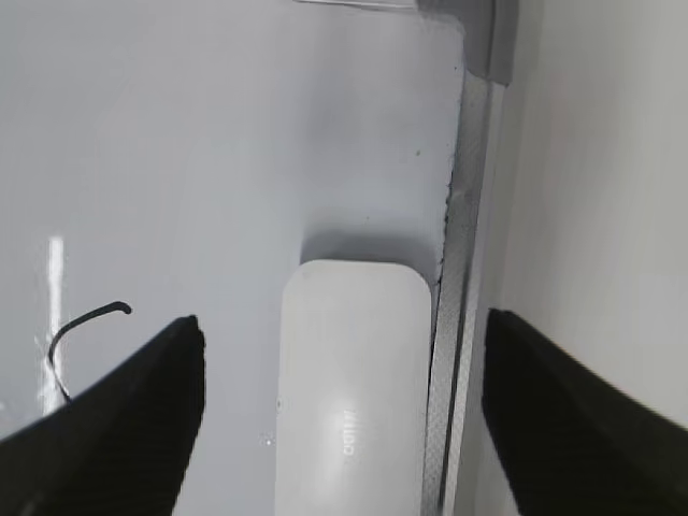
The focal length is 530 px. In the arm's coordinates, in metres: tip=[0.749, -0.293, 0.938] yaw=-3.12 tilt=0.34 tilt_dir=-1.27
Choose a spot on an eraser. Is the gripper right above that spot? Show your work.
Eraser: pixel (348, 391)
Where the gripper would land: (361, 267)
Gap right in the picture ≈ -0.005 m
Gap up in the picture ≈ -0.058 m
Picture right, in the arm's axes = (cos(yaw), sin(yaw)) = (cos(-3.12), sin(-3.12)) = (-1.000, -0.022)
Picture up, in the arm's axes = (-sin(yaw), cos(yaw)) = (0.022, -1.000)
Move = gap right · picture right + gap up · picture up = -0.005 · (-1.000, -0.022) + (-0.058) · (0.022, -1.000) = (0.004, 0.058) m
New position = tip + move = (0.749, -0.293) + (0.004, 0.058) = (0.753, -0.235) m
Distance to move = √(0.004² + 0.058²) = 0.058 m
Lined up (within 0.02 m)? 0.058 ≥ 0.02, so no
